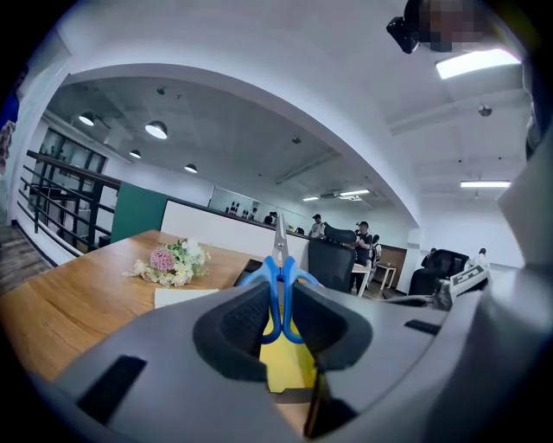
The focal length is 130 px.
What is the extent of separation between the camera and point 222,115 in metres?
2.525

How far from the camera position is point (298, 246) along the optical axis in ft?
3.348

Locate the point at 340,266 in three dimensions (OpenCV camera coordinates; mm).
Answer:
(544, 408, 1060)

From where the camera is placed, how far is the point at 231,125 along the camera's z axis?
286.1 centimetres

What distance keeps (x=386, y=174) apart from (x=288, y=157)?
292.1 cm

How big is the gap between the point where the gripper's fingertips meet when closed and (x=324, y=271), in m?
1.036

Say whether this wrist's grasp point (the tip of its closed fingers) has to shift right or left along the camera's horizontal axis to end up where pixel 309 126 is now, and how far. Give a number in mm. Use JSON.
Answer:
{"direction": "right", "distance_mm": 329}

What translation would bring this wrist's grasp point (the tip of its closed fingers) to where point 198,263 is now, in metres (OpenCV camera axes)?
(-0.294, 0.099, 0.302)

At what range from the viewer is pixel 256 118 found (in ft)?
8.485

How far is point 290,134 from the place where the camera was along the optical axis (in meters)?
2.910

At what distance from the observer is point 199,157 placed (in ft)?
13.967

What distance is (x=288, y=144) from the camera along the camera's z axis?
130.99 inches

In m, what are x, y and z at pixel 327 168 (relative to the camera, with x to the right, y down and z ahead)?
(1.550, -1.651, 3.798)

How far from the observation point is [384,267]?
3.225m

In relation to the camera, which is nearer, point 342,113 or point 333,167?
point 342,113

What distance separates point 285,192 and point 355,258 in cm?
462.8

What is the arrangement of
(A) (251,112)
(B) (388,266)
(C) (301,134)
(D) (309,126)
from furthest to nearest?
1. (B) (388,266)
2. (C) (301,134)
3. (A) (251,112)
4. (D) (309,126)

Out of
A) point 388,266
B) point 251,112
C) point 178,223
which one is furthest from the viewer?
point 388,266

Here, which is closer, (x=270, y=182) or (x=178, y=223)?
(x=178, y=223)

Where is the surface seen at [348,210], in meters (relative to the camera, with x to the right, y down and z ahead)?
(2.717, -0.395, 4.704)

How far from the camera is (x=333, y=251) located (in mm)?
1078

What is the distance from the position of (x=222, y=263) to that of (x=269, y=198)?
4860 mm

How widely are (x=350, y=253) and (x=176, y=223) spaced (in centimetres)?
140.5

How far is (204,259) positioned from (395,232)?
5.061 m

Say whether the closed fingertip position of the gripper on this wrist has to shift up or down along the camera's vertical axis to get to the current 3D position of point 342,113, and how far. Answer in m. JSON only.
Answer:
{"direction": "up", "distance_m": 1.406}

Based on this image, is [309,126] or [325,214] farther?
[325,214]

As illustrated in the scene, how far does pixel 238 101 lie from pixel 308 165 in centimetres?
269.6
